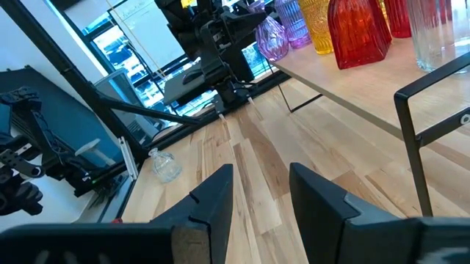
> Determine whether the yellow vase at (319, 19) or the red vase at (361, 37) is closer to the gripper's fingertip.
the red vase
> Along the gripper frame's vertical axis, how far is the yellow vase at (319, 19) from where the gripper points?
up by 89 mm
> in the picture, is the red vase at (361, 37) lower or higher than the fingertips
higher
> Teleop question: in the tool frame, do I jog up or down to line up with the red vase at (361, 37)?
up
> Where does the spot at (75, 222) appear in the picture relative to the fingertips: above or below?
below
